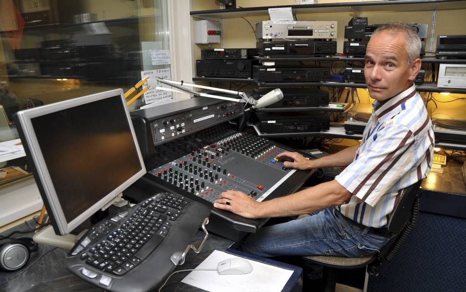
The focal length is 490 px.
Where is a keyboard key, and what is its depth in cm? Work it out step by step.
Location: (148, 247)
Endpoints: (137, 256), (161, 236)
Size in pixels = √((161 − 137)² + (256 − 236)²) = 31 px
True size ≈ 7.7 cm
Distance from the camera = focal length × true size / size in pixels = 490 × 7.7 / 31 = 121.7 cm
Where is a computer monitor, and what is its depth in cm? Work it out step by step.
Location: (80, 155)
Endpoints: (65, 233), (92, 94)
Size in pixels = √((92 − 65)² + (233 − 94)²) = 142 px
True size ≈ 34.1 cm
Distance from the camera = focal length × true size / size in pixels = 490 × 34.1 / 142 = 117.7 cm
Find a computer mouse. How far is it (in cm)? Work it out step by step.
Location: (234, 267)
Endpoints: (216, 267), (252, 266)
Size in pixels = √((252 − 216)² + (267 − 266)²) = 36 px
True size ≈ 9.2 cm
Distance from the camera = focal length × true size / size in pixels = 490 × 9.2 / 36 = 125.2 cm
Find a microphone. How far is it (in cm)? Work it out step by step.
Location: (268, 99)
Endpoints: (245, 110), (283, 92)
Size in pixels = √((283 − 245)² + (110 − 92)²) = 42 px
True size ≈ 14.4 cm
Distance from the camera = focal length × true size / size in pixels = 490 × 14.4 / 42 = 168.0 cm
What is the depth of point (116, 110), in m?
1.341
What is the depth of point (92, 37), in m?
2.162
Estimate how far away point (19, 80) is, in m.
1.774
